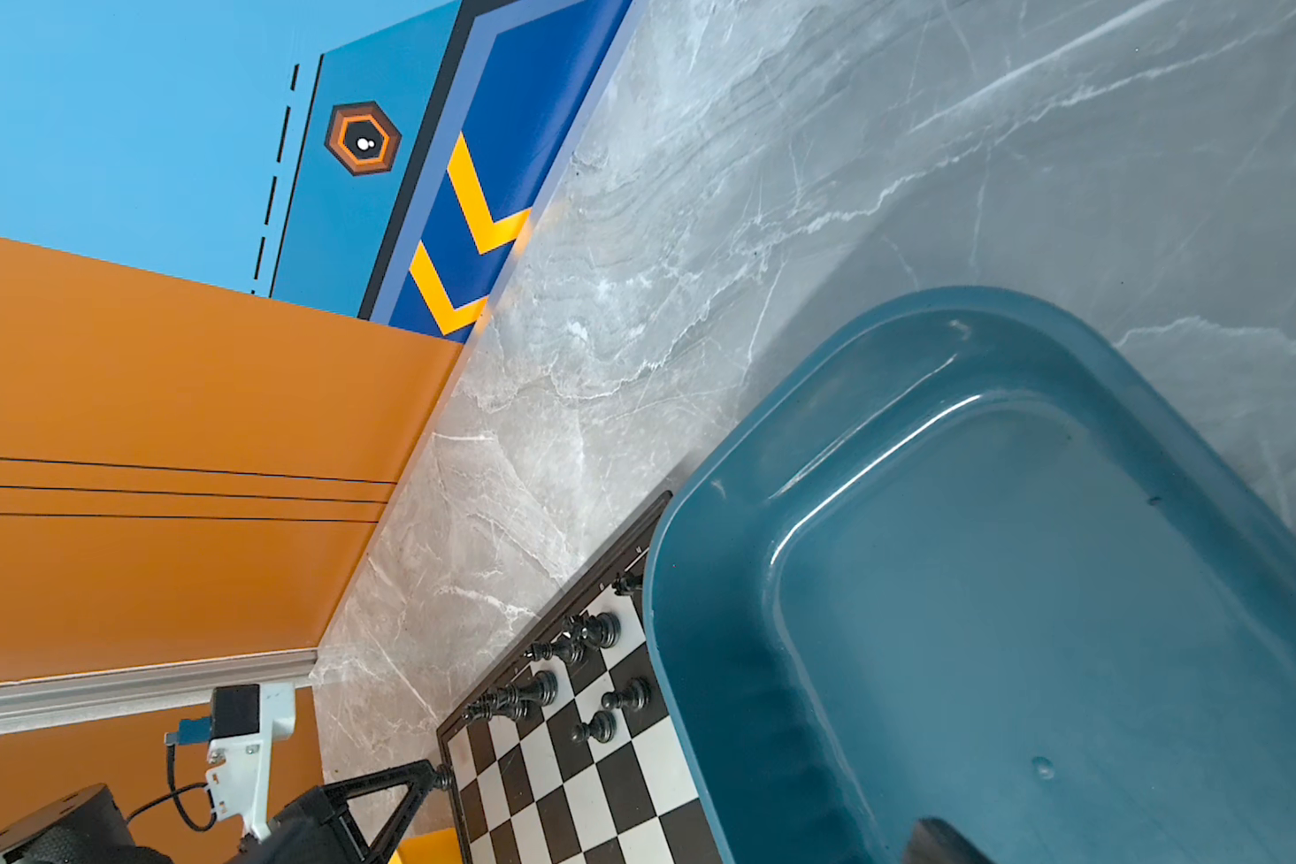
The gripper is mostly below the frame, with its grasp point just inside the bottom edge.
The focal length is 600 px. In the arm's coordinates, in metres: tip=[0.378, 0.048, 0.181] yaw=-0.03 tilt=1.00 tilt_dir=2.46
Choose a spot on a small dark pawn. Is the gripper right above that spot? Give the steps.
Small dark pawn: pixel (603, 723)
Where the gripper would land: (989, 694)
Offset right in the picture ~ -0.176 m
Offset up in the picture ~ -0.039 m
Picture right, in the arm's axes = (cos(yaw), sin(yaw)) = (cos(-0.03), sin(-0.03)) = (1.000, -0.030)
Picture up, in the arm's axes = (-sin(yaw), cos(yaw)) = (0.030, 1.000)
Move = offset right * picture right + offset up * picture up = -0.176 * (1.000, -0.030) + (-0.039) * (0.030, 1.000) = (-0.177, -0.034) m
Goal = tip + move = (0.378, 0.048) + (-0.177, -0.034) = (0.201, 0.014) m
Distance to move = sqrt((-0.177)**2 + (-0.034)**2) = 0.180 m
Lined up (within 0.02 m)? 0.180 >= 0.02, so no
